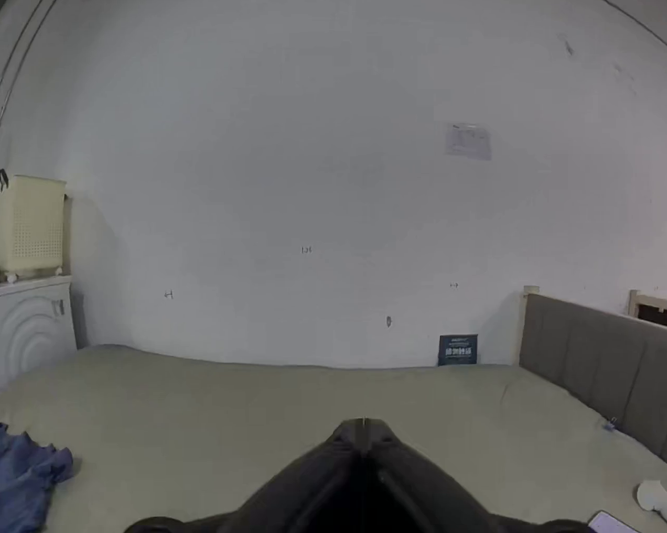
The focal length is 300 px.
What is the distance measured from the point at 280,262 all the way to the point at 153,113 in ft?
3.363

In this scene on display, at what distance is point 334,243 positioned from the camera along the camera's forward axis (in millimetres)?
1184

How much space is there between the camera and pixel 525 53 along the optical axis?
1.078 m

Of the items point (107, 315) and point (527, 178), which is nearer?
point (527, 178)

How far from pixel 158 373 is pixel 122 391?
0.203 m

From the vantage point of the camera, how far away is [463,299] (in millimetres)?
1159

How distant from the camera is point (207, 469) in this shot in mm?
487

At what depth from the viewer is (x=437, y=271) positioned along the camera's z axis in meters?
1.163

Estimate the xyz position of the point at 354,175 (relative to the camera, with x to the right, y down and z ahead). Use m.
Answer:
(0.081, -0.370, 1.173)

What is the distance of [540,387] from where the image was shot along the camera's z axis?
2.530 feet

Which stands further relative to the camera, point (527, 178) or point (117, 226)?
point (117, 226)

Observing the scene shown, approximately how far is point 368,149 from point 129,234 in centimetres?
117.4

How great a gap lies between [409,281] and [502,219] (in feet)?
1.636

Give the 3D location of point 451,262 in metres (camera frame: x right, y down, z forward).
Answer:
(0.481, -0.020, 1.159)

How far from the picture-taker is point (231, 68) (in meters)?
1.186

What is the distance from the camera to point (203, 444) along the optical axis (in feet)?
1.893

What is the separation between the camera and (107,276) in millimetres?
1251

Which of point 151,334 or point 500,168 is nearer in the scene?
point 500,168

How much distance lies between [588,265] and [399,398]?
117.7 centimetres

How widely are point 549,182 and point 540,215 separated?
18.2 centimetres

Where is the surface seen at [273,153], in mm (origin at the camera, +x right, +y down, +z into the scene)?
(-257, -473, 1190)
